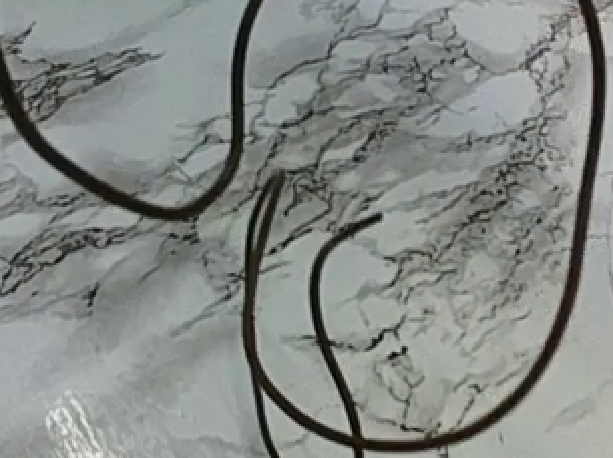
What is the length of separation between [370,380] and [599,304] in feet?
0.281

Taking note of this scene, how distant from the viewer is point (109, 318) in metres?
0.176

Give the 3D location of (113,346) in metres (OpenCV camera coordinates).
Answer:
(-0.050, 0.031, 0.171)

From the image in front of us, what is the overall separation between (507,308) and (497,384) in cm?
2.8

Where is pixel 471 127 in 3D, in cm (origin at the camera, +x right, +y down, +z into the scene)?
(6.4, -3.9, 25.7)

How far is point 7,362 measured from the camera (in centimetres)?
16.1

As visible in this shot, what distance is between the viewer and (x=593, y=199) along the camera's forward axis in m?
0.241

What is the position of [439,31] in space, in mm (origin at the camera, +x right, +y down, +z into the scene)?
(62, -92, 302)

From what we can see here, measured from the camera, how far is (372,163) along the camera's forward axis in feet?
0.765

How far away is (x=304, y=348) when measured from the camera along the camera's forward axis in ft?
0.592

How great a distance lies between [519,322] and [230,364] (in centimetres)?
8.7

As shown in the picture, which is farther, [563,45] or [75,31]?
[563,45]

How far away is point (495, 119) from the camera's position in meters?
0.264

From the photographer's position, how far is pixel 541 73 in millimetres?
295

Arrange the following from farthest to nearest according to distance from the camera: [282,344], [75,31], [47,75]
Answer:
[75,31] → [47,75] → [282,344]

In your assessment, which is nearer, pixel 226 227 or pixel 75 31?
pixel 226 227

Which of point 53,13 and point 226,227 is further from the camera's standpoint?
point 53,13

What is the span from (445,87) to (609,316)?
0.388 ft

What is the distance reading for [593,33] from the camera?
0.316 metres

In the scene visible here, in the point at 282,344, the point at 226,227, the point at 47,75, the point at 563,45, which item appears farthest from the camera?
the point at 563,45

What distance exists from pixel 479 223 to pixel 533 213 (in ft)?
0.077

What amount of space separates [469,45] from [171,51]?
0.445 feet

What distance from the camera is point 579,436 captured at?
173 millimetres
